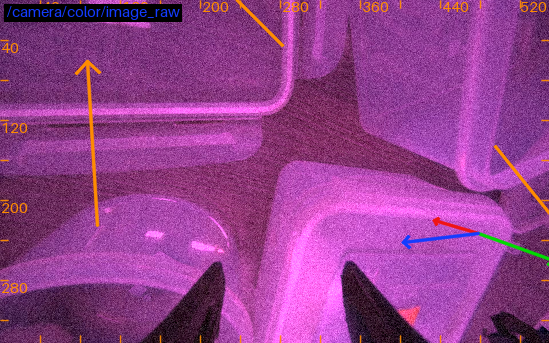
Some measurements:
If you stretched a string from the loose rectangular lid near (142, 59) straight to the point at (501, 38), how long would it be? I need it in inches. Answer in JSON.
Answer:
{"result_in": 7}
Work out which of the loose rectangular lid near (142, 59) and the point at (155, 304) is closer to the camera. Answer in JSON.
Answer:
{"result": "loose rectangular lid near (142, 59)"}
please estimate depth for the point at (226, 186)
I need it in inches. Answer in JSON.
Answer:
{"result_in": 6}
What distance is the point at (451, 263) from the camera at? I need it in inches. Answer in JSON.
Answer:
{"result_in": 6}
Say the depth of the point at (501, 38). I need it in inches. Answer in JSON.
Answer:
{"result_in": 3}
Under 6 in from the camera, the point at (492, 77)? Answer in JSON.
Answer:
{"result": true}
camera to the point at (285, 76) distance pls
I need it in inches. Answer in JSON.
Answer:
{"result_in": 5}
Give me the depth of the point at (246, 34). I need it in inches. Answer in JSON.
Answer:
{"result_in": 5}
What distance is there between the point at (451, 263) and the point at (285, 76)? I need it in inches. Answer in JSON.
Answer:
{"result_in": 7}
